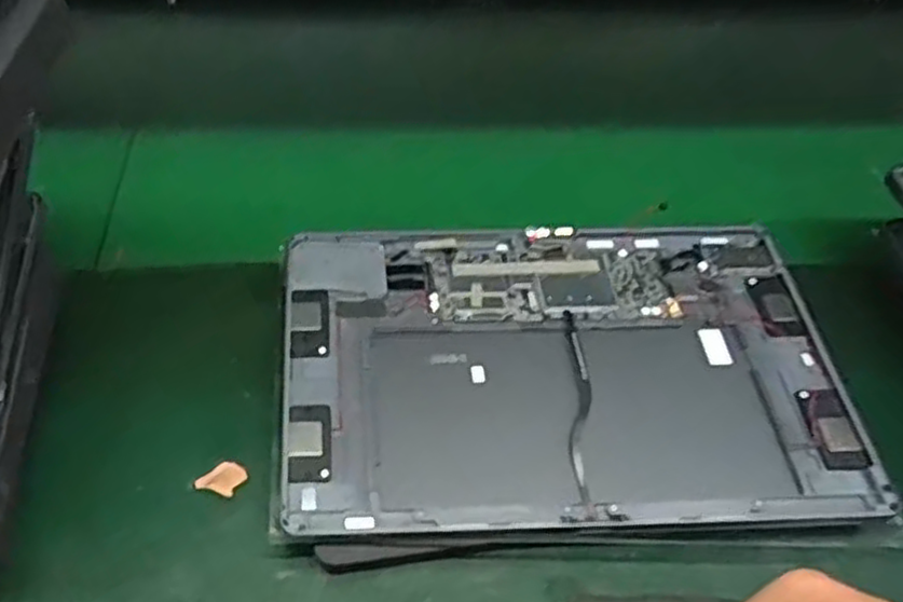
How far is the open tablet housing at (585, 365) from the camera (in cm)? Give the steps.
Opposite edges: (271, 508), (895, 489)
Actual span ≈ 29.5 cm
Span in pixels = √((895 - 271)² + (508 - 489)²) = 624 px
Focal length ≈ 780 px
Distance from the camera = focal length · actual span / span in pixels = 780 · 29.5 / 624 = 36.9 cm
